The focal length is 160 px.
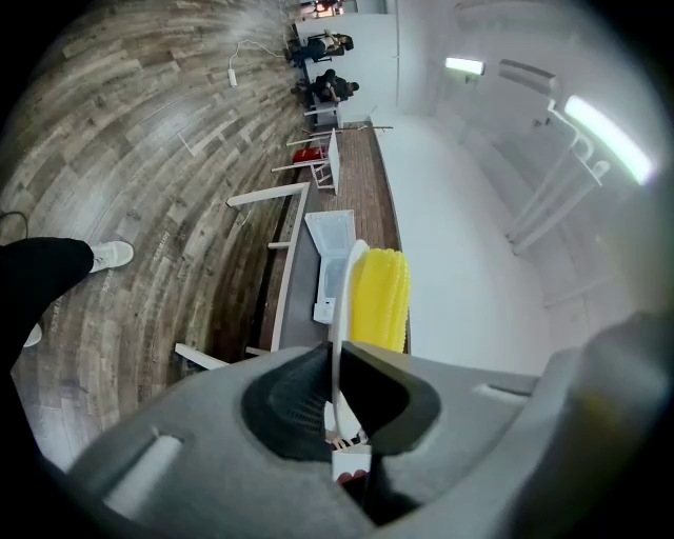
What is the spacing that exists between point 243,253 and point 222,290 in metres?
0.40

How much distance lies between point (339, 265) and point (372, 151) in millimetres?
2508

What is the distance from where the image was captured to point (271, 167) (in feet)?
5.54

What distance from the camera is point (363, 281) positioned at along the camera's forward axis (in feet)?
0.43

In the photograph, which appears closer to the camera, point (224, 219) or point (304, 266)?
point (304, 266)

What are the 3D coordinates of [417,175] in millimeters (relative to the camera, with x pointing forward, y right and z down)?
(1811, 1072, -1239)

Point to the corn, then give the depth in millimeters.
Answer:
(378, 300), 128 millimeters

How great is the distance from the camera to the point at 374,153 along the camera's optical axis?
93.30 inches

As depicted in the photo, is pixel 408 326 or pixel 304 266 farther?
pixel 408 326

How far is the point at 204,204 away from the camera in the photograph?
88.1 cm

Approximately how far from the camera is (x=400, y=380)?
0.06 metres

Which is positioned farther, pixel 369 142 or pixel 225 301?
pixel 369 142

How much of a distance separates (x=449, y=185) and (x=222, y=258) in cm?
261.1

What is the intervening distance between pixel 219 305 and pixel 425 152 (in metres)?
3.35

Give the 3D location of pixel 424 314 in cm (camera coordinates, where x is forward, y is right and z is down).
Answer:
(114.3, 69.8, 36.9)

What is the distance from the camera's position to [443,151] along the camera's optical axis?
2.03 metres

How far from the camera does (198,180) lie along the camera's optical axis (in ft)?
2.61

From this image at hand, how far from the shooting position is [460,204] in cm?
152.8
